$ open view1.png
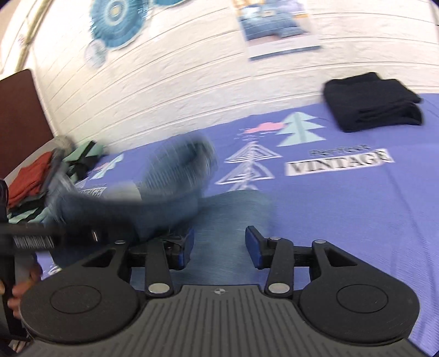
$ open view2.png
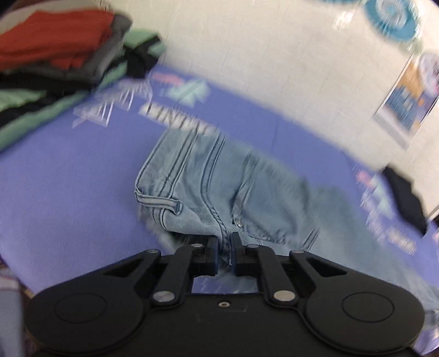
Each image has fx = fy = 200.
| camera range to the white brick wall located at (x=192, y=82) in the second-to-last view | 574 mm |
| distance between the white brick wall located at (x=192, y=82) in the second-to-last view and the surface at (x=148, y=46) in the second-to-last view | 198 mm |
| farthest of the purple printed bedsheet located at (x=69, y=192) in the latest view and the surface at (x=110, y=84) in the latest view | The surface at (x=110, y=84) in the latest view |
